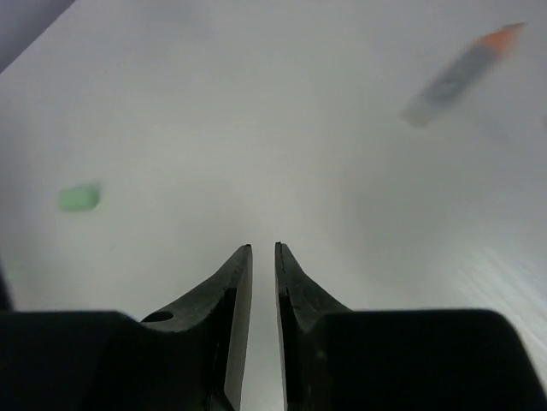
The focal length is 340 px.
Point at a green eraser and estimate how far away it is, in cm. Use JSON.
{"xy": [82, 197], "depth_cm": 34.5}
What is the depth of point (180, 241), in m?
0.312
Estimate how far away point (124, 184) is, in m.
0.349
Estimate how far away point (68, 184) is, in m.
0.374
